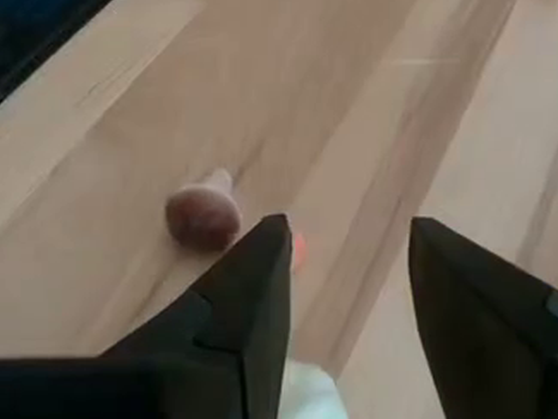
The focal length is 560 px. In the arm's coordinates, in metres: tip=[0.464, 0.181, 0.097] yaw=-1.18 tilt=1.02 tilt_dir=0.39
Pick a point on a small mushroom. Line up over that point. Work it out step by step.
Small mushroom: pixel (201, 206)
Where the gripper would land: (331, 380)
Gap right in the image ≈ -0.044 m
Gap up in the image ≈ 0.050 m
Image right, in the arm's axes = (cos(yaw), sin(yaw)) = (cos(-1.18), sin(-1.18)) = (0.381, -0.925)
Image up, in the arm's axes = (-sin(yaw), cos(yaw)) = (0.925, 0.381)
Move = gap right · image right + gap up · image up = -0.044 · (0.381, -0.925) + 0.050 · (0.925, 0.381) = (0.029, 0.060) m
Target = tip + move = (0.464, 0.181) + (0.029, 0.060) = (0.493, 0.241) m
Length of the move = √(0.029² + 0.060²) = 0.067 m
Lined up before moving (within 0.02 m)? 0.067 ≥ 0.02, so no
